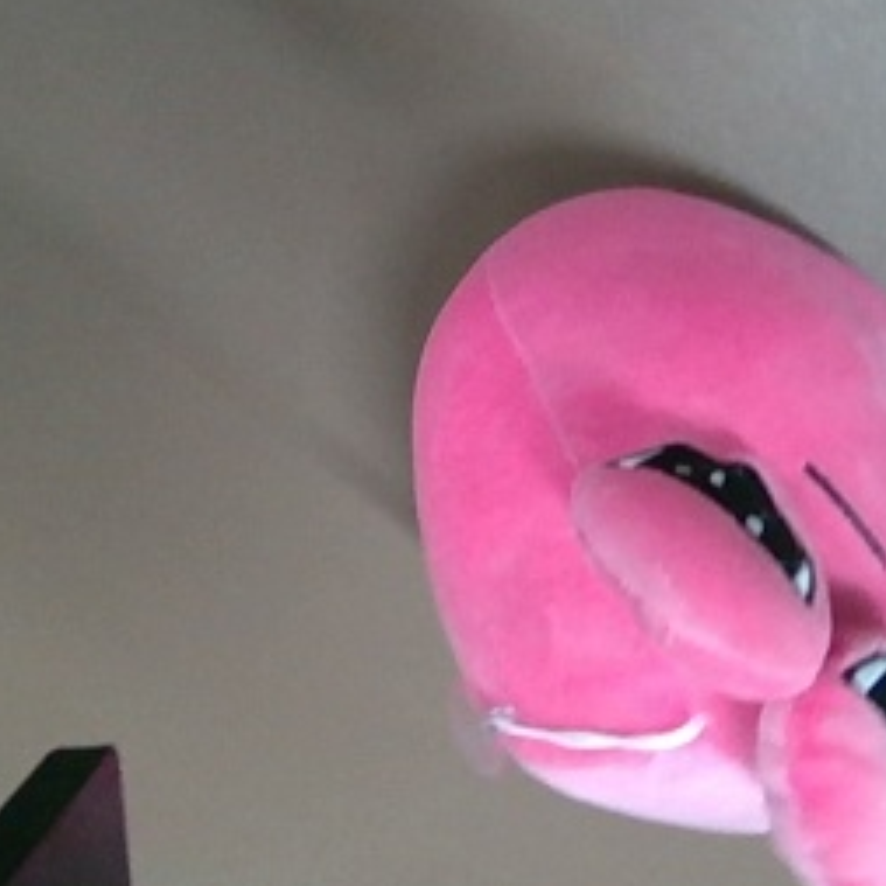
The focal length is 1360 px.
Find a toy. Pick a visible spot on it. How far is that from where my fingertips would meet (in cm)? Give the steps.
Where the fingertips would meet: pixel (524, 765), depth ≈ 16.4 cm
Toy: pixel (702, 467), depth ≈ 30.1 cm
Ahead = object depth - fingertip depth = 30.1 - 16.4 = 13.7 cm
Right of the fingertips ≈ 3.0 cm
Down from the fingertips ≈ -1.6 cm
Total distance = √(ahead² + right² + down²) = √(13.7² + 3.0² + (-1.6)²) = 14.1 cm
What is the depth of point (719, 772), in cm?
32.0
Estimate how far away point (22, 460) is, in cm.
46.3
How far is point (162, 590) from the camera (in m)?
0.472
